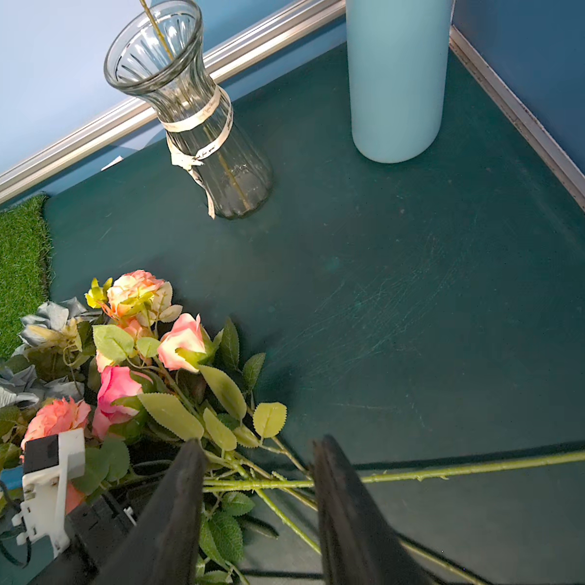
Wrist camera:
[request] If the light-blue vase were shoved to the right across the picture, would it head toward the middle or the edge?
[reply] The edge
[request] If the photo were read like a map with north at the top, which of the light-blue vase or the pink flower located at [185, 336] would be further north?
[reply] The light-blue vase
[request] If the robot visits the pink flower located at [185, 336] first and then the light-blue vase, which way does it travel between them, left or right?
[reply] Right
